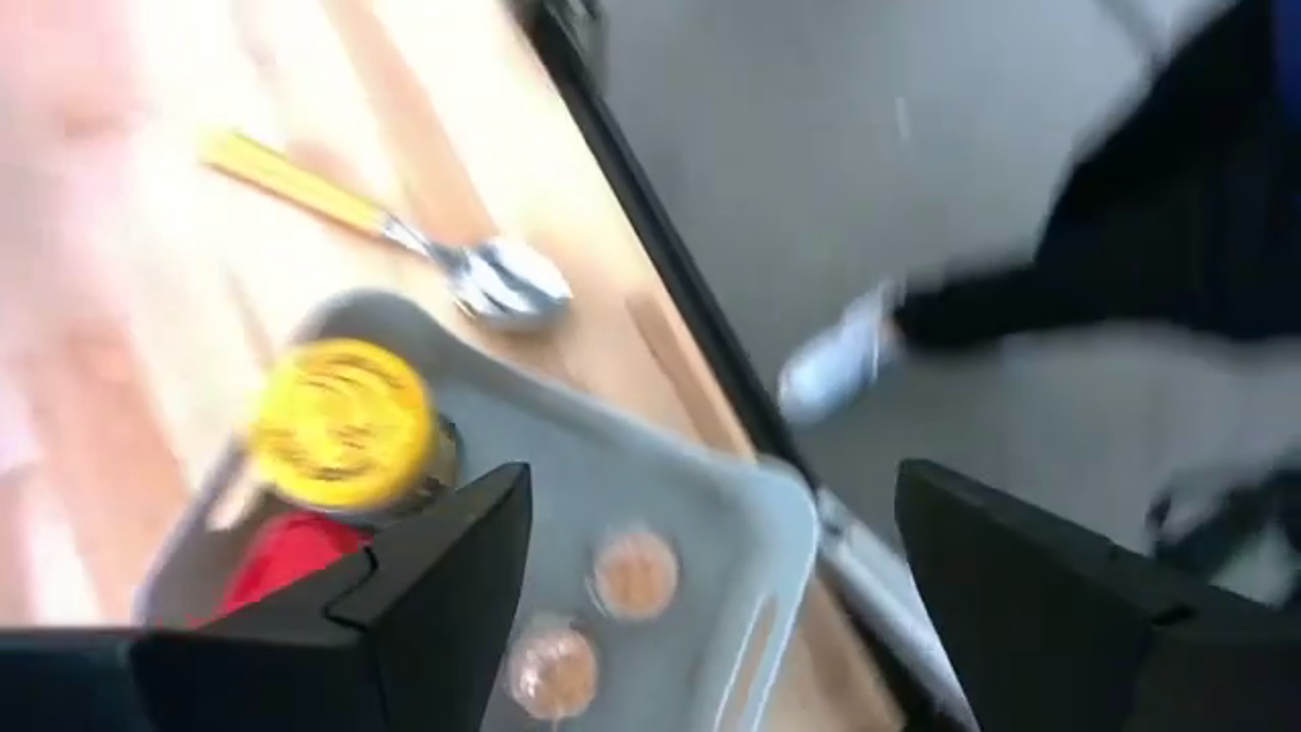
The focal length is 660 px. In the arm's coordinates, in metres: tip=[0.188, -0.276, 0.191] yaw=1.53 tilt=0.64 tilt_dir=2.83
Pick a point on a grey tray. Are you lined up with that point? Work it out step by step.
Grey tray: pixel (621, 476)
Where the gripper would land if it went straight down: (596, 529)
Gap right in the image ≈ 0.010 m
Gap up in the image ≈ 0.023 m
Image right, in the arm's axes = (cos(yaw), sin(yaw)) = (cos(1.53), sin(1.53)) = (0.041, 0.999)
Image up, in the arm's axes = (-sin(yaw), cos(yaw)) = (-0.999, 0.041)
Move = gap right * image right + gap up * image up = 0.010 * (0.041, 0.999) + 0.023 * (-0.999, 0.041) = (-0.023, 0.011) m
Goal = tip + move = (0.188, -0.276) + (-0.023, 0.011) = (0.165, -0.265) m
Length of the move = sqrt((-0.023)^2 + 0.011^2) = 0.025 m
Lined up (within 0.02 m)? 0.025 >= 0.02, so no
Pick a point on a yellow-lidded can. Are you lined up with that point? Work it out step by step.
Yellow-lidded can: pixel (350, 444)
Where the gripper would land if it went straight down: (596, 529)
Gap right in the image ≈ -0.081 m
Gap up in the image ≈ 0.019 m
Image right, in the arm's axes = (cos(yaw), sin(yaw)) = (cos(1.53), sin(1.53)) = (0.041, 0.999)
Image up, in the arm's axes = (-sin(yaw), cos(yaw)) = (-0.999, 0.041)
Move = gap right * image right + gap up * image up = -0.081 * (0.041, 0.999) + 0.019 * (-0.999, 0.041) = (-0.022, -0.080) m
Goal = tip + move = (0.188, -0.276) + (-0.022, -0.080) = (0.166, -0.356) m
Length of the move = sqrt((-0.022)^2 + (-0.080)^2) = 0.083 m
Lined up (within 0.02 m)? 0.083 >= 0.02, so no
